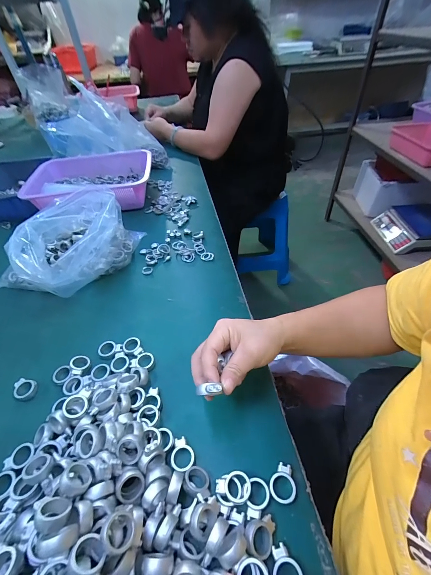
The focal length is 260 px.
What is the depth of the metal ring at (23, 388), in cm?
36.5
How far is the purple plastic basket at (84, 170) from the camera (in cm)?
68.4
